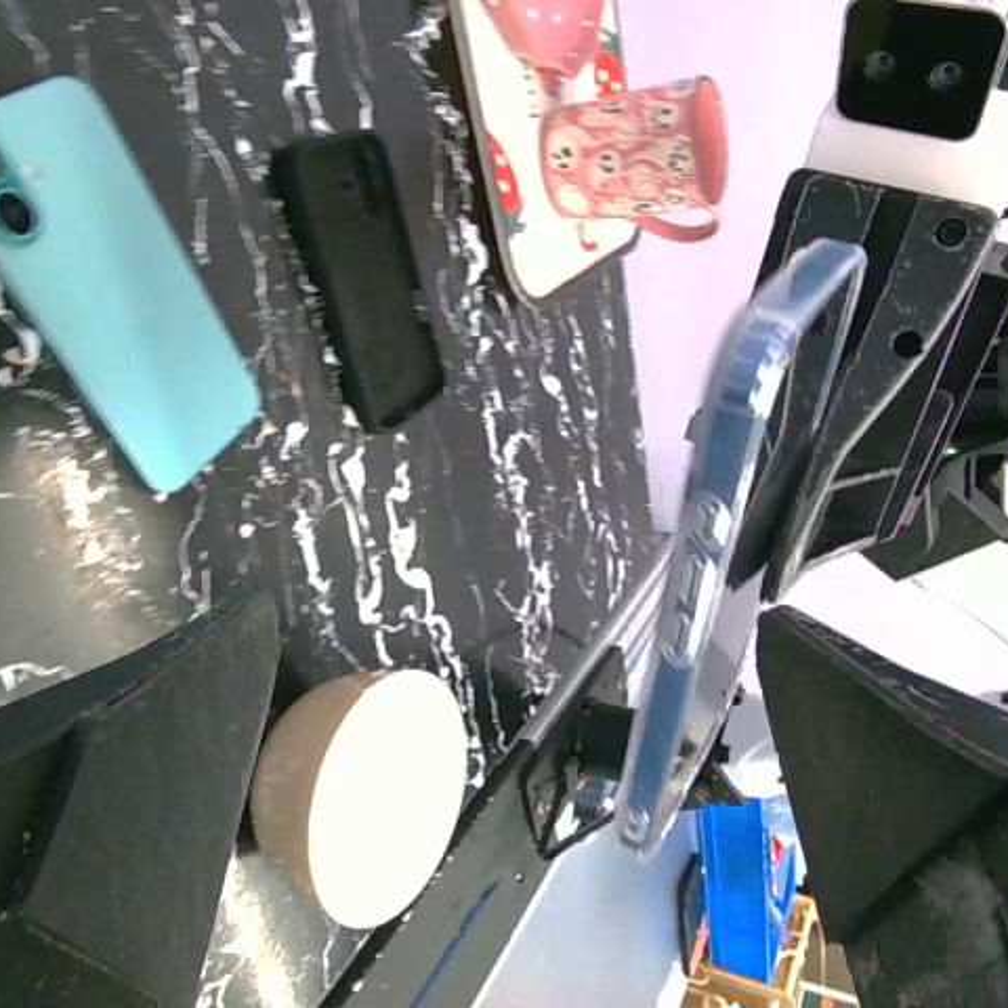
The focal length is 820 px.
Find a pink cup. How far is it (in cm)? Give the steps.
Position in the image: (637, 156)
Opposite edges: (546, 189), (727, 153)
Span in the image = √((727 − 546)² + (189 − 153)²) = 185 px
Actual span ≈ 13.6 cm
Distance = focal length × actual span / span in the image = 820 × 13.6 / 185 = 60.3 cm
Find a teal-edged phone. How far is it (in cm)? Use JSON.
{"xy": [34, 166], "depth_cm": 27.8}
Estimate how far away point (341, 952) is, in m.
0.449
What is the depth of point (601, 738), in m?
0.675
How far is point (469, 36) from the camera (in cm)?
50.3
